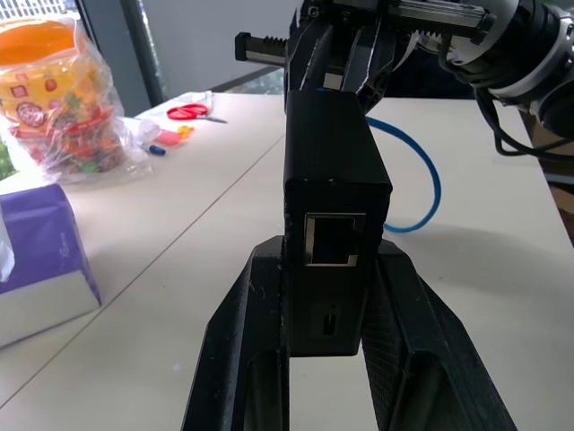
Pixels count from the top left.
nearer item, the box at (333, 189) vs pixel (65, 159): the box at (333, 189)
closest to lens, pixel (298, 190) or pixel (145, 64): pixel (298, 190)
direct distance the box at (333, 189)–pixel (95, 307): 31 cm
